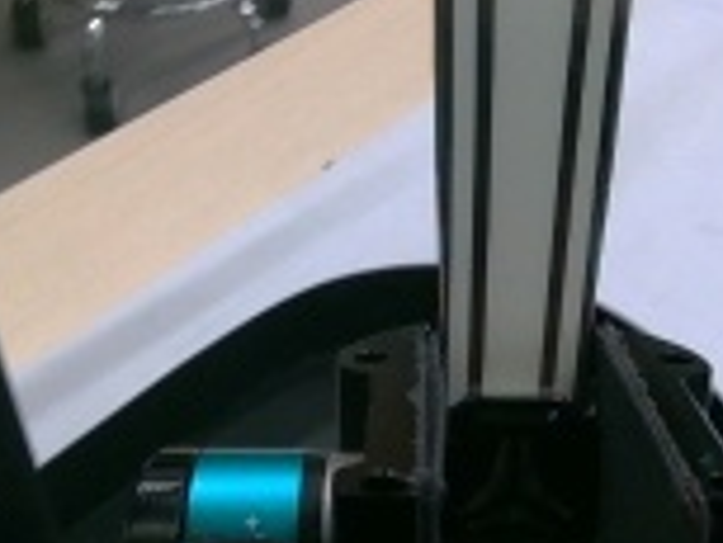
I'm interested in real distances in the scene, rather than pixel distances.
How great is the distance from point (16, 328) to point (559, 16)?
0.27 meters

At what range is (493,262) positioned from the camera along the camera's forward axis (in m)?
0.09

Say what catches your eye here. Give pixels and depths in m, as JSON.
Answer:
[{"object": "white lanyard strap", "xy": [536, 87], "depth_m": 0.079}]

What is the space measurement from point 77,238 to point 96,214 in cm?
1.2

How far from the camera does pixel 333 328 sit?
284mm

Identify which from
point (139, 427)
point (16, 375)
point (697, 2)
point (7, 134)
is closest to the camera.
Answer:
point (139, 427)

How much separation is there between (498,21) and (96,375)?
236 mm

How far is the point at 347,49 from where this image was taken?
0.43 m

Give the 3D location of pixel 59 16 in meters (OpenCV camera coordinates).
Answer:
(-0.432, -0.364, 1.532)

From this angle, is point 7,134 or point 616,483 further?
point 7,134

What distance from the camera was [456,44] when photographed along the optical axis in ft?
0.26

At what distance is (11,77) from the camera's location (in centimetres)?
146.5

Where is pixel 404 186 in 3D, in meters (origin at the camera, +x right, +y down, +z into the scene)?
(0.015, -0.028, 0.351)

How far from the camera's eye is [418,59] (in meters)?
0.43

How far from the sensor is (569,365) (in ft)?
0.29

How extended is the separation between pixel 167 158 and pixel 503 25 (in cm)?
31.6

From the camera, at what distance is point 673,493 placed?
7.6cm

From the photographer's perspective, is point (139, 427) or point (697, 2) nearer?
point (139, 427)
